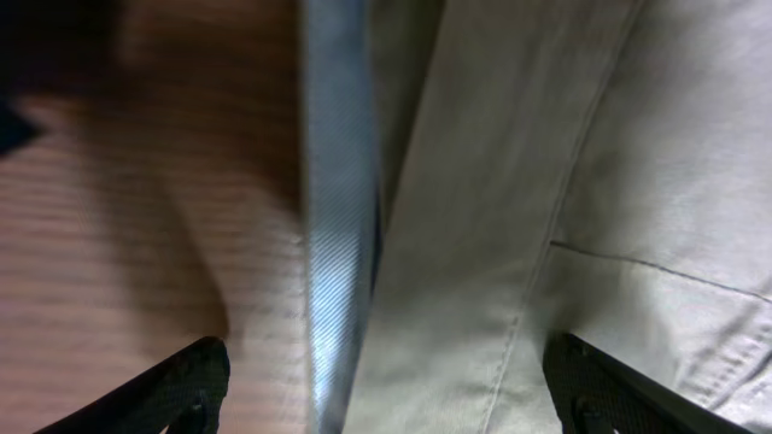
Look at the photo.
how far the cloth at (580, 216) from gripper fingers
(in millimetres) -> Estimated at 58 millimeters.
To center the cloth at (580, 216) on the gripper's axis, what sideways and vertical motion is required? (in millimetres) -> Move the gripper 47 millimeters right and 31 millimeters up.
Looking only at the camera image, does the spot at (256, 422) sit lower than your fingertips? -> Yes.
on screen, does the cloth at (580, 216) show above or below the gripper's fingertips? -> The cloth at (580, 216) appears above the gripper's fingertips in the frame.
